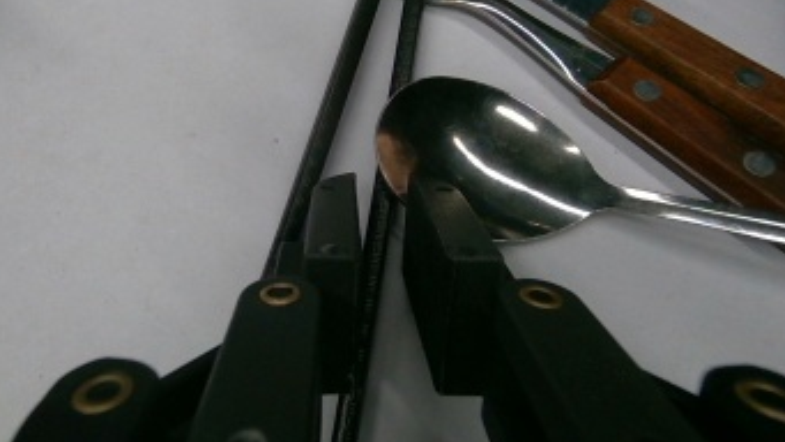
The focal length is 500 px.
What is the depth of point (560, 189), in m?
0.099
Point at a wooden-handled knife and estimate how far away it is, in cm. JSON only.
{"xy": [694, 33], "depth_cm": 12.0}
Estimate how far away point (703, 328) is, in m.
0.100
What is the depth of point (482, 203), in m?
0.100
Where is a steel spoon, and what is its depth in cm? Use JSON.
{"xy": [486, 153], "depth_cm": 10.2}
